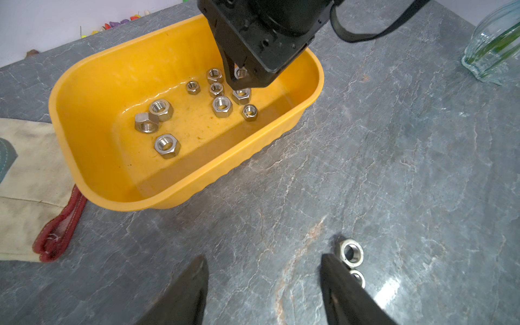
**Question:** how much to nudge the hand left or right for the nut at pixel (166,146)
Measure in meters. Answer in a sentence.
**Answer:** The left/right gap between the gripper fingers and the nut at pixel (166,146) measures 0.113 meters left.

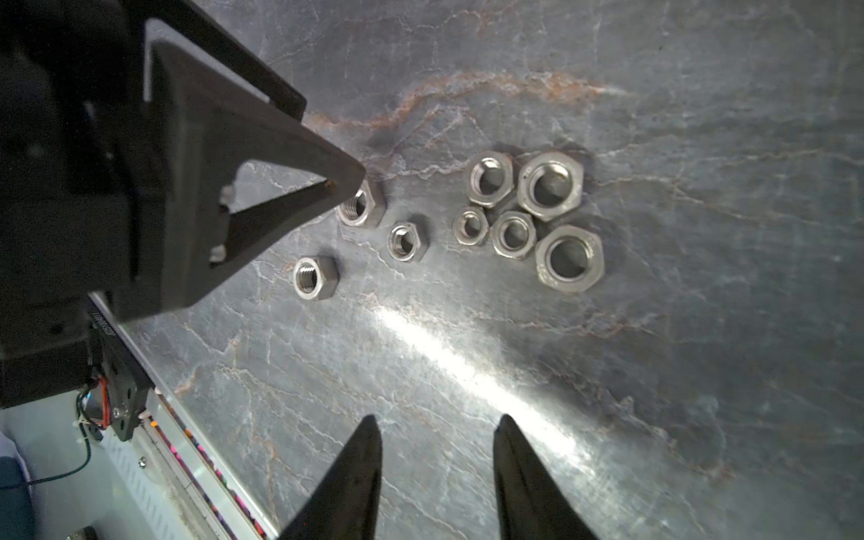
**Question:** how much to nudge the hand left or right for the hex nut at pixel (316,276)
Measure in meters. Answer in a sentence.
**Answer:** The left/right gap between the gripper fingers and the hex nut at pixel (316,276) measures 0.072 meters left.

